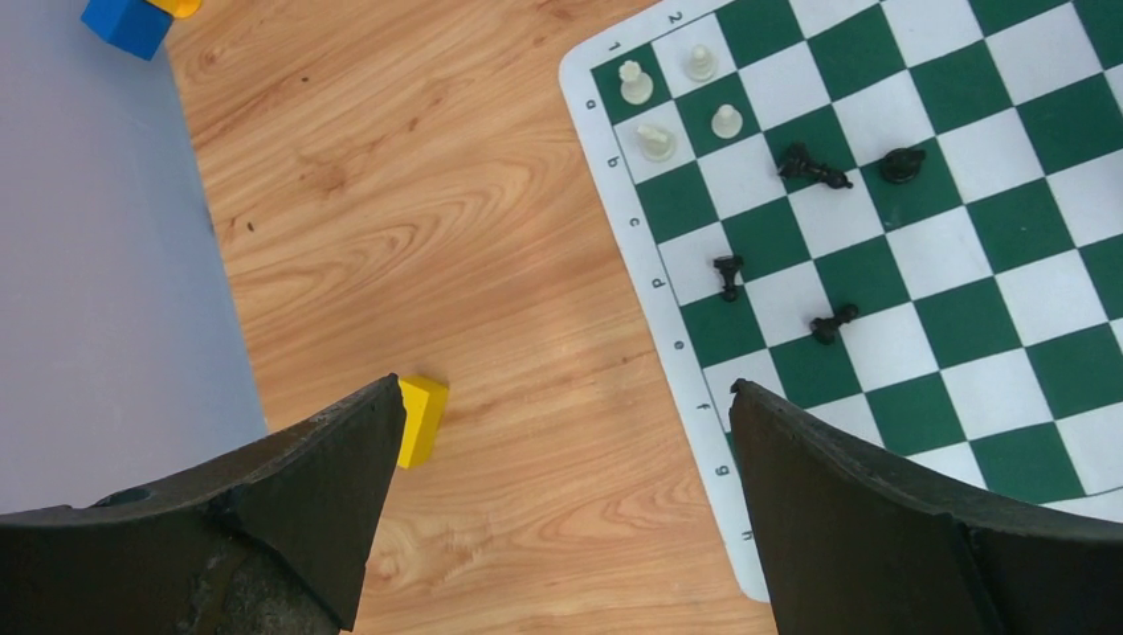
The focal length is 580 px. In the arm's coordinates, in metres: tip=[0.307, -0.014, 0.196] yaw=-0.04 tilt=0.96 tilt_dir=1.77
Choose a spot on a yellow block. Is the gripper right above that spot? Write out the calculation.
Yellow block: at (421, 421)
Spot straight below the gripper: (667, 363)
Error right in the image: about -0.142 m
Error up in the image: about -0.038 m
Image right, in the arm's axes = (cos(yaw), sin(yaw)) = (cos(-0.04), sin(-0.04)) = (0.999, -0.040)
Image up, in the arm's axes = (-sin(yaw), cos(yaw)) = (0.040, 0.999)
Move = error right * image right + error up * image up = -0.142 * (0.999, -0.040) + (-0.038) * (0.040, 0.999) = (-0.143, -0.032) m
Goal = tip + move = (0.307, -0.014) + (-0.143, -0.032) = (0.164, -0.046) m
Distance to move = sqrt((-0.143)^2 + (-0.032)^2) = 0.147 m
Lined up (within 0.02 m)? 0.147 >= 0.02, so no
